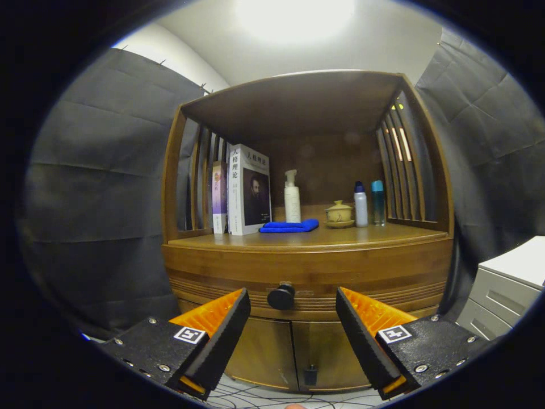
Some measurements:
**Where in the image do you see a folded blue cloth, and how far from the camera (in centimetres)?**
(x=290, y=226), 49.3 cm

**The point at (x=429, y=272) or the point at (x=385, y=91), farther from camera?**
the point at (x=385, y=91)

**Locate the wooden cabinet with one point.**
(x=423, y=267)

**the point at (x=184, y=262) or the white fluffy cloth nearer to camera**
not found

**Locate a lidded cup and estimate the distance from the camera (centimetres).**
(x=339, y=214), 48.3 cm

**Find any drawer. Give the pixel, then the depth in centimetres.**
(x=307, y=278), 25.8 cm

